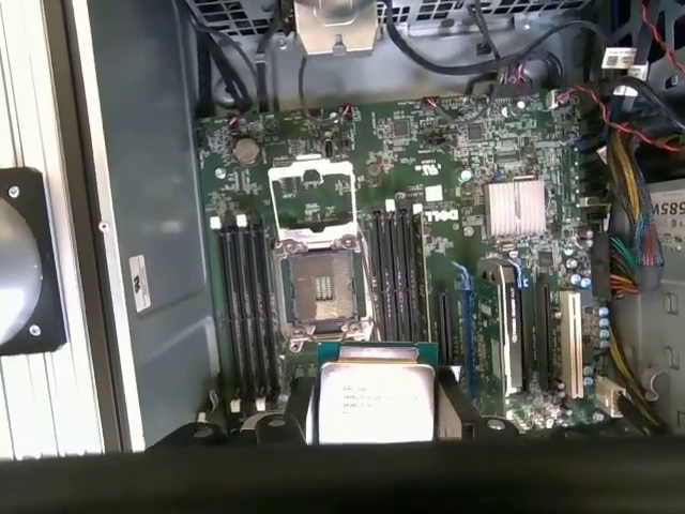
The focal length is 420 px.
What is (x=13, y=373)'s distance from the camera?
0.373 m

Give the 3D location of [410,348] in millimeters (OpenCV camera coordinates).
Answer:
(32, 41, 200)

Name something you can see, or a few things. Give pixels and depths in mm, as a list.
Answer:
- cpu (377, 402): 192 mm

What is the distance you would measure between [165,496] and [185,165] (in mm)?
284

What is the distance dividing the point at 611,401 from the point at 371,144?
0.281m

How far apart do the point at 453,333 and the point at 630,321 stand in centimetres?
13.8

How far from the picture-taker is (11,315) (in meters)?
0.345

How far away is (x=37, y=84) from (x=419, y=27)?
0.325 metres

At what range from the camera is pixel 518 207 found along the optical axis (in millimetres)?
332

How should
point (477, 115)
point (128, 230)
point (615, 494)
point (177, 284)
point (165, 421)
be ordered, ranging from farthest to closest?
1. point (477, 115)
2. point (177, 284)
3. point (165, 421)
4. point (128, 230)
5. point (615, 494)

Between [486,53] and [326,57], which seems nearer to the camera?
[326,57]

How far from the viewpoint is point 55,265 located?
361 mm

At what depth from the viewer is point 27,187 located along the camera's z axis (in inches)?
13.99

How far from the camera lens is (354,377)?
192 mm

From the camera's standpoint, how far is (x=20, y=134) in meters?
0.359

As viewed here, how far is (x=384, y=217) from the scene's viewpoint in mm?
338

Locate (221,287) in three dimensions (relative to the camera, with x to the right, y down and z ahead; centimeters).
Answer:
(-10.0, 2.1, 34.6)

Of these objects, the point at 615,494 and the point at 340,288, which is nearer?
the point at 615,494
